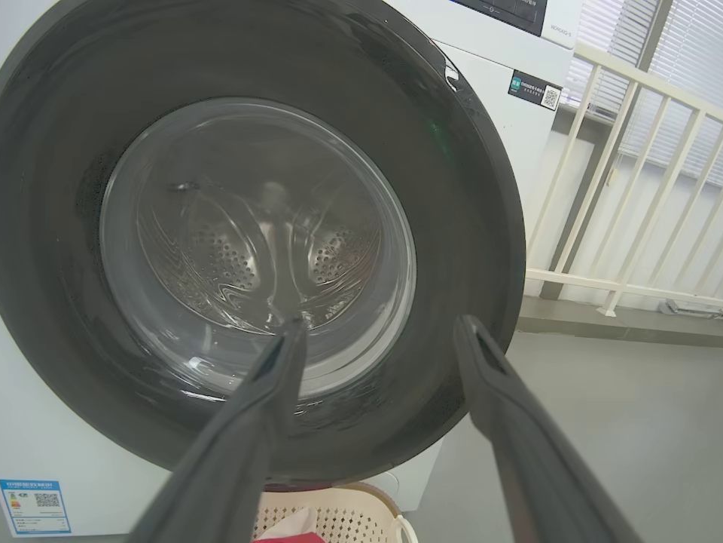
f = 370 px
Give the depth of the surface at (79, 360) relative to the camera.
37.8 centimetres
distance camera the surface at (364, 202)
39.4 centimetres
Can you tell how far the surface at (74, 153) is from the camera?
31.3 centimetres
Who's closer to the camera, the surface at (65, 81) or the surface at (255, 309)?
The surface at (65, 81)
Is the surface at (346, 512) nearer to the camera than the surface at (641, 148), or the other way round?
The surface at (346, 512)
